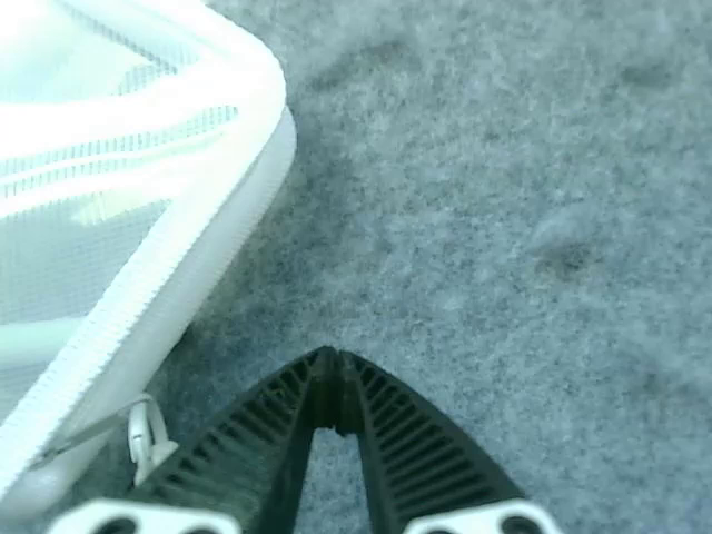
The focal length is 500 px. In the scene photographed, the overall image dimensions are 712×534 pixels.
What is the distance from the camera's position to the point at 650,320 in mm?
131

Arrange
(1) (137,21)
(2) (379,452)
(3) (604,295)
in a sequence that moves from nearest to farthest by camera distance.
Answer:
(2) (379,452)
(3) (604,295)
(1) (137,21)

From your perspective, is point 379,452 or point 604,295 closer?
point 379,452

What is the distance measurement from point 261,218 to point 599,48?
10.9cm

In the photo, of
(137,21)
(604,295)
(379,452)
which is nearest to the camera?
(379,452)

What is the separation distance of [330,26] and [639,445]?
5.72 inches

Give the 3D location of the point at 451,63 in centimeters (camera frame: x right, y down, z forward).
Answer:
(2.4, -6.0, 14.8)

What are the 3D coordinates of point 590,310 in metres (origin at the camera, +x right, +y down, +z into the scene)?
(0.058, 0.011, 0.133)

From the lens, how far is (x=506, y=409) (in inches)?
5.15

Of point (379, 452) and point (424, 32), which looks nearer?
point (379, 452)

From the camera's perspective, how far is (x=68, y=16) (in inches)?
6.46

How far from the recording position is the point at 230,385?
0.14m

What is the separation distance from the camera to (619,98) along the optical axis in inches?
5.58

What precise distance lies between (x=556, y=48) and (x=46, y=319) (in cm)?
16.8

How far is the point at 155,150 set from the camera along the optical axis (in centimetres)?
15.3

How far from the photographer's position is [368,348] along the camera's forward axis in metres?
0.14

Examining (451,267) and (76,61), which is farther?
(76,61)

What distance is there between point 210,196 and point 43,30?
106 mm

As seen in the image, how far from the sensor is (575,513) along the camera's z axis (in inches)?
4.92

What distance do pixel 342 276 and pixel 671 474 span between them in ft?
0.32

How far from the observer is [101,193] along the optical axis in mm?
152

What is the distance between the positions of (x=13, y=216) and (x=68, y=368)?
0.243 feet

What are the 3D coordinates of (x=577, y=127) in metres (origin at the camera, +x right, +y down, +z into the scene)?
(0.059, -0.040, 0.142)
